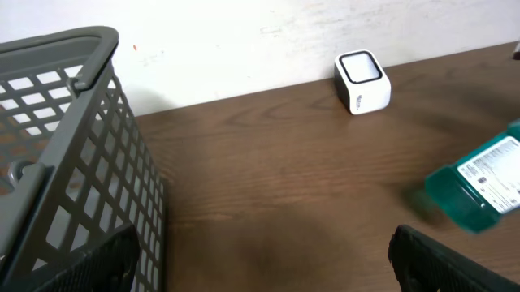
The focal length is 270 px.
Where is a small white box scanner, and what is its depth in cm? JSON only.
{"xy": [361, 81], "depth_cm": 53.4}
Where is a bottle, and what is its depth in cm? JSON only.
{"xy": [474, 186], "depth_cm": 27.8}
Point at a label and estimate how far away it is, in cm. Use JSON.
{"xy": [490, 170], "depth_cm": 27.5}
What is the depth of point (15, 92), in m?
0.345
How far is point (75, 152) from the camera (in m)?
0.190
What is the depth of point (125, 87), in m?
0.626
